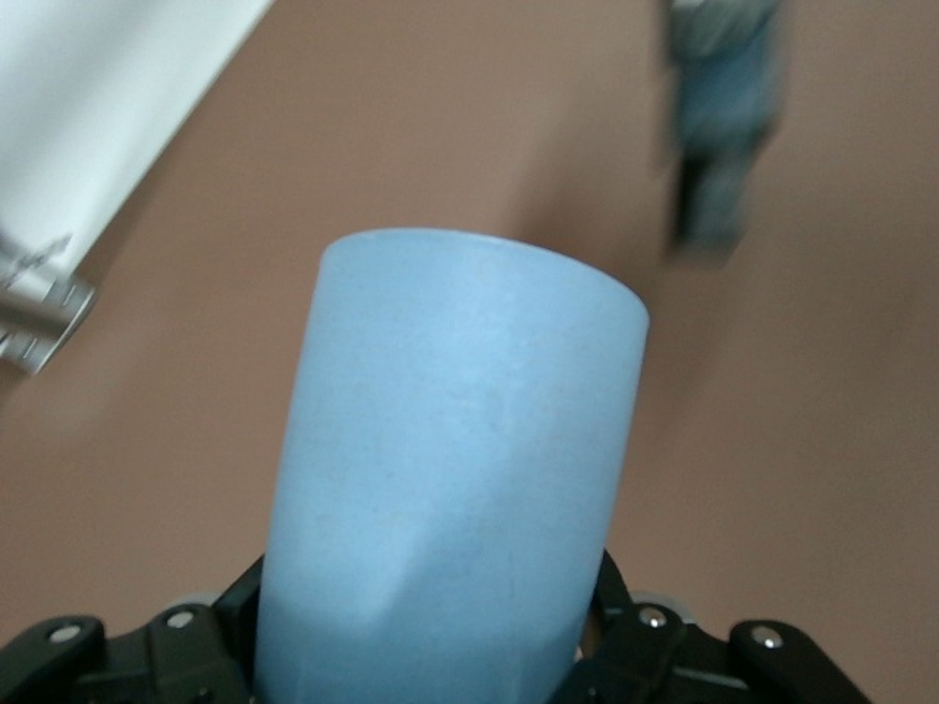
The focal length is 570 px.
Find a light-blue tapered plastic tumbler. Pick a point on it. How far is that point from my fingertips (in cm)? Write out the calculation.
Where the fingertips would meet: pixel (438, 573), depth ≈ 16.4 cm
Light-blue tapered plastic tumbler: pixel (467, 377), depth ≈ 10.2 cm
Ahead = object depth − fingertip depth = 10.2 − 16.4 = -6.2 cm
Right of the fingertips ≈ 0.9 cm
Down from the fingertips ≈ -5.9 cm
Straight-line distance = √(ahead² + right² + down²) = √((-6.2)² + 0.9² + (-5.9)²) = 8.6 cm
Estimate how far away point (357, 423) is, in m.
0.105
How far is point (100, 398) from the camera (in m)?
0.507
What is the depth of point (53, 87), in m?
0.570
